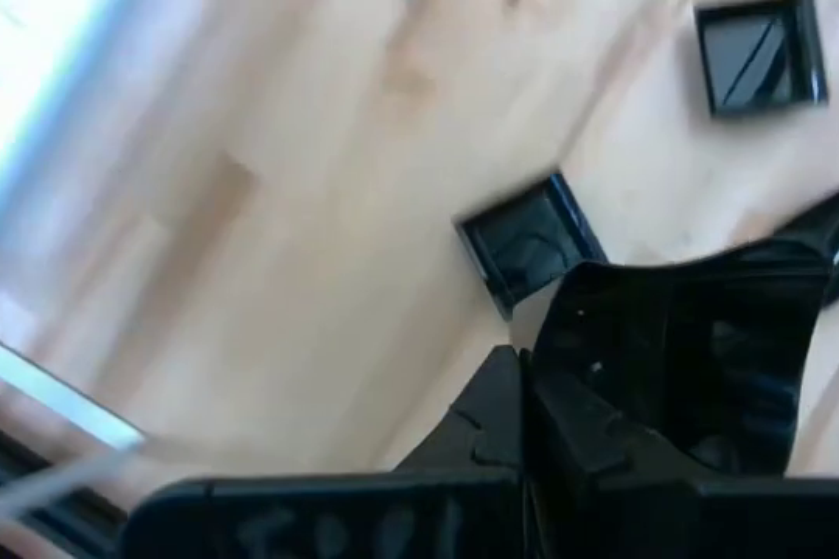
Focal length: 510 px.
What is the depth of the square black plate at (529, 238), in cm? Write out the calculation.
Actual span ~ 6.2 cm
Edge pixels: (480, 272), (585, 217)
Span in pixels = sqrt((585 - 480)**2 + (272 - 217)**2) = 119 px
Depth = focal length * actual span / span in pixels = 510 * 6.2 / 119 = 26.6 cm
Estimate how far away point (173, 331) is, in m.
0.283
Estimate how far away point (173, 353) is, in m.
0.283
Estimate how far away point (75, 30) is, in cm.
28.5
